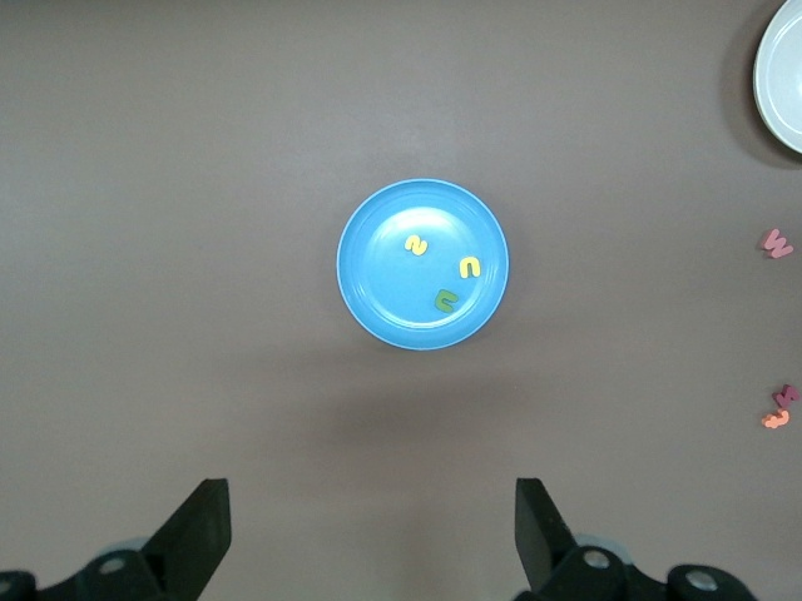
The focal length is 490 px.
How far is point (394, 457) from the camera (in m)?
0.618
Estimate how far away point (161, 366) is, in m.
0.600
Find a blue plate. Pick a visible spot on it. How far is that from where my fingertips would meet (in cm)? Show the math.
Where the fingertips would meet: at (374, 489), depth ≈ 16.4 cm
Blue plate: at (375, 289), depth ≈ 57.8 cm
Forward = object depth - fingertip depth = 57.8 - 16.4 = 41.4 cm
Right of the fingertips ≈ -2.5 cm
Down from the fingertips ≈ -8.1 cm
Total distance = √(forward² + right² + down²) = √(41.4² + (-2.5)² + (-8.1)²) = 42.3 cm
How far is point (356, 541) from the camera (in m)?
0.636
